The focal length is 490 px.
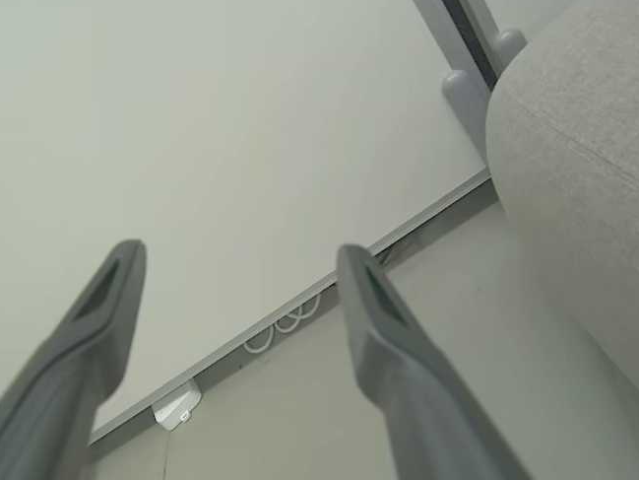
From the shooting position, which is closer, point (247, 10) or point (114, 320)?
point (114, 320)

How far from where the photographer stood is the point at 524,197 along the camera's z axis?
39.3 cm

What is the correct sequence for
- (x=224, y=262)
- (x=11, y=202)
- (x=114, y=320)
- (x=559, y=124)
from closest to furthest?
(x=114, y=320) → (x=559, y=124) → (x=11, y=202) → (x=224, y=262)

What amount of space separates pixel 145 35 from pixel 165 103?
0.09m

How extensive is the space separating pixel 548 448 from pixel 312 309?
0.44m

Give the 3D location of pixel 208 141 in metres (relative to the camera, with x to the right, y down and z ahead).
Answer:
(-0.151, -0.134, 0.638)

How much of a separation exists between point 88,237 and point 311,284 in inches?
14.08

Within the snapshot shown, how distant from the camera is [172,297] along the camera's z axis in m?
0.75

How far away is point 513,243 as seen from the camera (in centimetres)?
74.1

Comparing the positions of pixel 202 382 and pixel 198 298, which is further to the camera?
pixel 202 382

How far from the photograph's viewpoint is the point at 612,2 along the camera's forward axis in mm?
362

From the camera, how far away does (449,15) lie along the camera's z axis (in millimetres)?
638

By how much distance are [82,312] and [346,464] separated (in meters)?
0.63

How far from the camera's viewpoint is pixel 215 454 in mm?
775

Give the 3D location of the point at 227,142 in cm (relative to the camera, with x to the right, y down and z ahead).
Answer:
(-12.5, -13.3, 64.6)

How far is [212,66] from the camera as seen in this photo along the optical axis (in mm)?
591

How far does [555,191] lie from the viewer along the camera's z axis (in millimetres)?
341

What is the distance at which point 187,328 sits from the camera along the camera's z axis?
0.79 metres

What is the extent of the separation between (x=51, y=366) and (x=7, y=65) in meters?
0.62

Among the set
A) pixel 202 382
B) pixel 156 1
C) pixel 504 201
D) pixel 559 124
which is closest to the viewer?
pixel 559 124

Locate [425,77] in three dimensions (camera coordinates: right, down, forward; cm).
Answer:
(13.9, -21.7, 66.6)

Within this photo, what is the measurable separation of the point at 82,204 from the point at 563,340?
0.64 meters

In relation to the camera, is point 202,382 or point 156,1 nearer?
point 156,1
